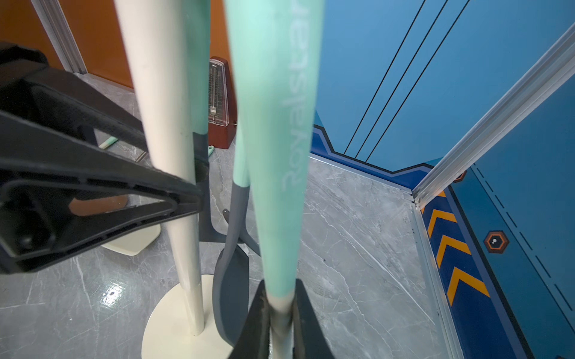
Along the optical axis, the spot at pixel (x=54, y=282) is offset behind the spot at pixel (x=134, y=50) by 0.235 meters.
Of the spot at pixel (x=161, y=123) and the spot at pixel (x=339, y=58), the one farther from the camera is the spot at pixel (x=339, y=58).
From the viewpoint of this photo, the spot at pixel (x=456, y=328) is 0.425 meters away.
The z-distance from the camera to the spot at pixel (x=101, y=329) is 0.278 meters.
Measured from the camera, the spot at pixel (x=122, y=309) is 0.296 meters away.
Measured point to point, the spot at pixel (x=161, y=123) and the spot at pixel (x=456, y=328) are 0.631 meters apart.
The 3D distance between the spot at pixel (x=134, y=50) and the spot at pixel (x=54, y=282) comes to 0.418 meters.
